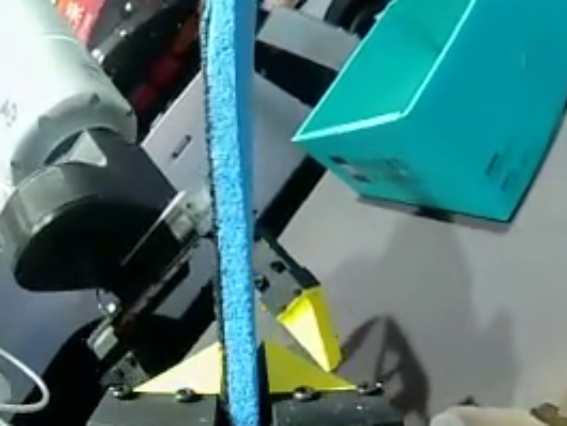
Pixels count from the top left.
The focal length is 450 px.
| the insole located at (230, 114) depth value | 7.8 cm. |
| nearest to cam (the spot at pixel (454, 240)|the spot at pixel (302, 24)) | The spot at pixel (454, 240). |
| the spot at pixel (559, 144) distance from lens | 35.5 cm. |
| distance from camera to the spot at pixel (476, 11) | 33.2 cm. |
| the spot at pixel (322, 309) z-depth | 20.7 cm. |
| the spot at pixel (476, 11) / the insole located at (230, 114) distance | 34.2 cm. |
